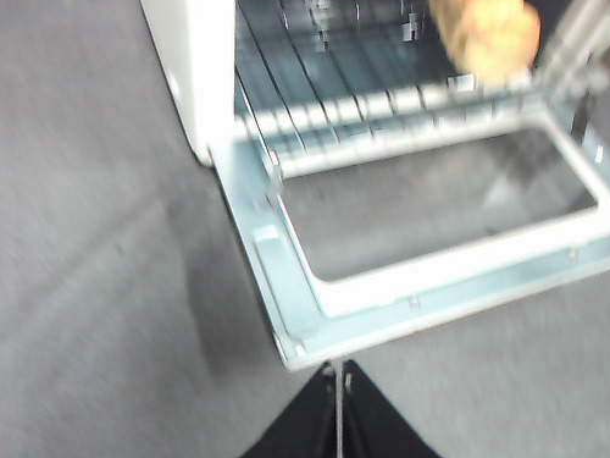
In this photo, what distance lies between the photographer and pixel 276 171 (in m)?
0.359

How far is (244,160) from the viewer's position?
36.2 cm

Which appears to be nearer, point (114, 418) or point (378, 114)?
point (114, 418)

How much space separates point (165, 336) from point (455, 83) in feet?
0.926

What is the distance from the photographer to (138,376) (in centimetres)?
32.5

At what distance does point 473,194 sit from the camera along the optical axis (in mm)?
428

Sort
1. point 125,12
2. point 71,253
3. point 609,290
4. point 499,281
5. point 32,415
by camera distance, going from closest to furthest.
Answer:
point 32,415
point 499,281
point 71,253
point 609,290
point 125,12

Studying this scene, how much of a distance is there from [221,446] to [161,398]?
44 mm

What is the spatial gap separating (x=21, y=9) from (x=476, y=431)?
0.473 meters

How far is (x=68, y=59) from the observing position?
45.0 cm

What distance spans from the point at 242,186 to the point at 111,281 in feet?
0.332

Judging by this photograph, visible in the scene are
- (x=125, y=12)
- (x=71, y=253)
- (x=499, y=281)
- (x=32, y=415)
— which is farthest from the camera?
(x=125, y=12)

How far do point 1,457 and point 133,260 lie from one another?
129 millimetres

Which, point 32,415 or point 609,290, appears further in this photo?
point 609,290

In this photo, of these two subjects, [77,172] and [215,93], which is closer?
[215,93]

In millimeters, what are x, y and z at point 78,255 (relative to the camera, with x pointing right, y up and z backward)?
(-143, -17, -362)

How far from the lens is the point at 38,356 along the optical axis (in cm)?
32.6

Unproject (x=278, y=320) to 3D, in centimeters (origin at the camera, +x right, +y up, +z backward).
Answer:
(-1.4, -5.0, -30.2)

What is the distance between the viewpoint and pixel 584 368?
0.359 m

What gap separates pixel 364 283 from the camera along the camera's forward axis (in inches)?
12.72

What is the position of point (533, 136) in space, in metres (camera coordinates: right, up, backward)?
(0.198, 0.080, -0.471)

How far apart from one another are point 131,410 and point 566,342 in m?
0.282

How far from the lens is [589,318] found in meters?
0.381
